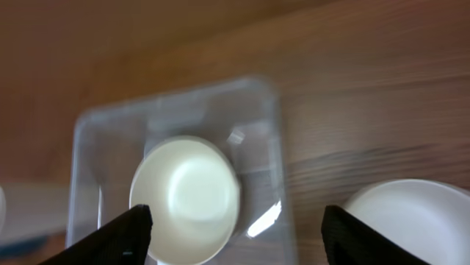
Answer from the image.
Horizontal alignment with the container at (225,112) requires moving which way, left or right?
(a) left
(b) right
(a)
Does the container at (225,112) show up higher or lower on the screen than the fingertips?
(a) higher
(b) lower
(a)
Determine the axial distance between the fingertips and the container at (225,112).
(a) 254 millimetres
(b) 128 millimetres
(a)
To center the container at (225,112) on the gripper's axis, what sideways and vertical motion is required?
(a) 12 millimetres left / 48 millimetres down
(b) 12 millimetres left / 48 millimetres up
(a)
